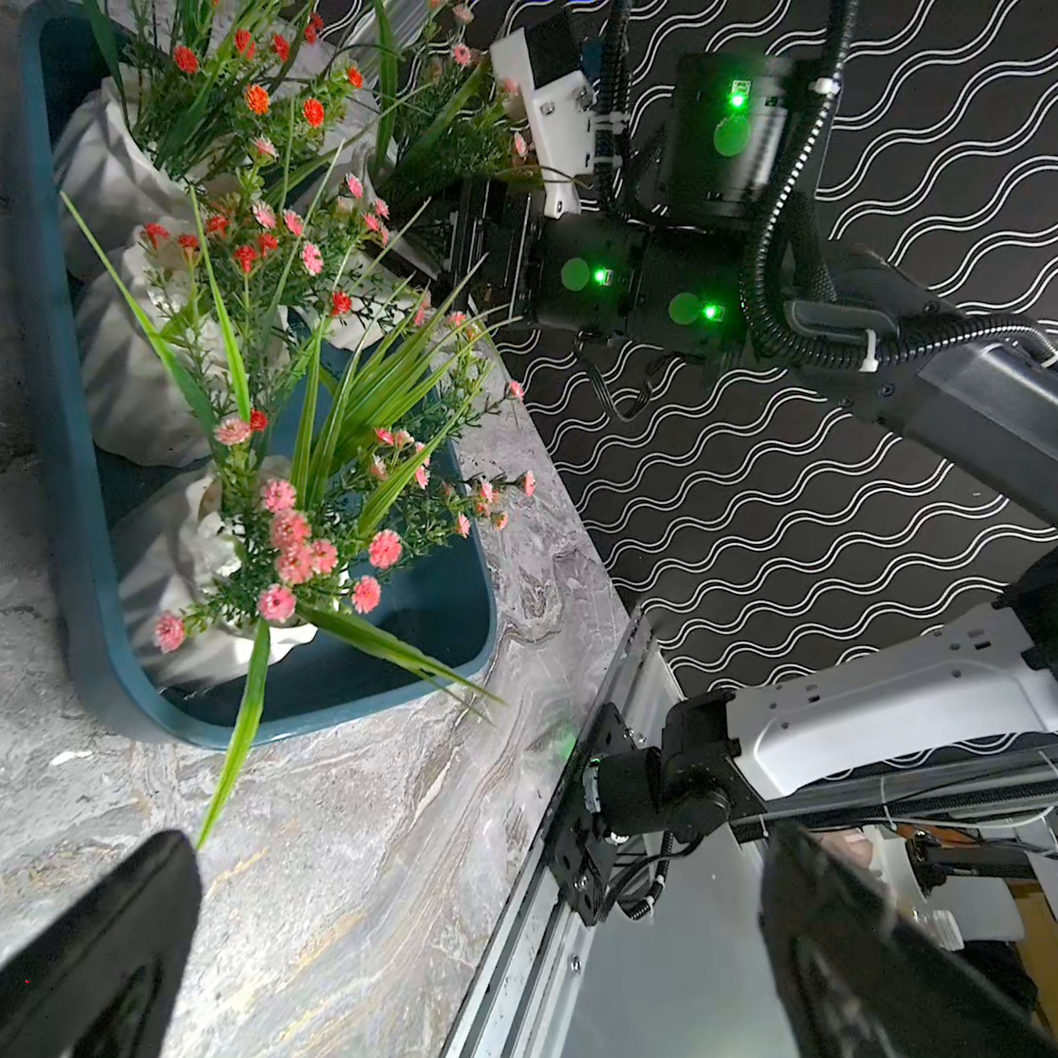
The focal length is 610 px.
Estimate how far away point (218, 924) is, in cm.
27.6
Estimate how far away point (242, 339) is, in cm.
22.4
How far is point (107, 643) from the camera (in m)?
0.211
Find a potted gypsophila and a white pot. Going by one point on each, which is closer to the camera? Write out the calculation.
Potted gypsophila: at (153, 139), depth ≈ 29.9 cm
White pot: at (171, 539), depth ≈ 24.3 cm
Comparison: 24.3 < 29.9
Closer: white pot
